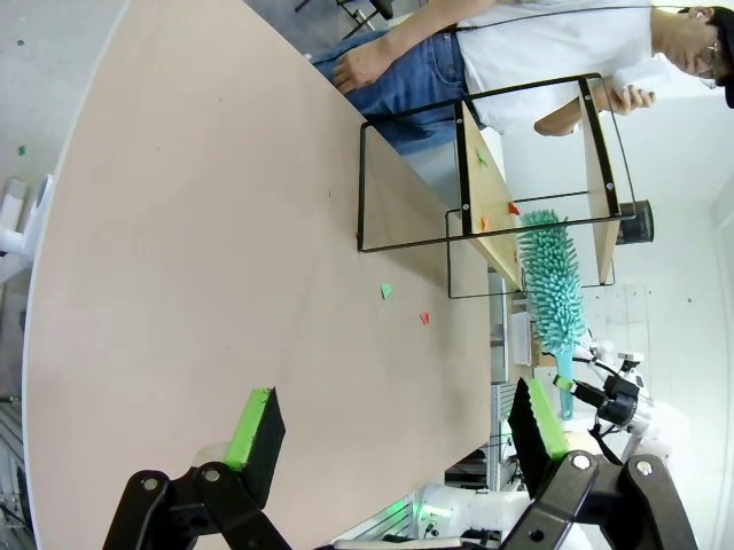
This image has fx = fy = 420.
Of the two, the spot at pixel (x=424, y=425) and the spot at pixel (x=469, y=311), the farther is the spot at pixel (x=469, y=311).
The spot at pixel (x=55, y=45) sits 0.86 m from the camera.
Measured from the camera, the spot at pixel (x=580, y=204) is 2.69 m away.
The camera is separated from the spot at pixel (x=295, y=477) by 0.40 m.
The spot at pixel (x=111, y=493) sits 0.22 m from the camera.
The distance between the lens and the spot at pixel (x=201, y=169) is 0.34 m.
